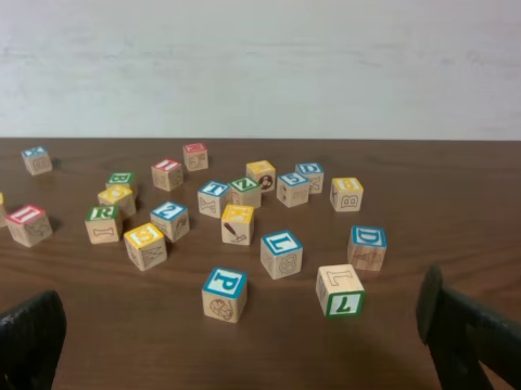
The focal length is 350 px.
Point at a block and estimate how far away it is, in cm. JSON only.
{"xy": [224, 293], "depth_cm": 28.1}
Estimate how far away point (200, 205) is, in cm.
42.4
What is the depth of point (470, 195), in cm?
45.8
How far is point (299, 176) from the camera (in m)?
0.44
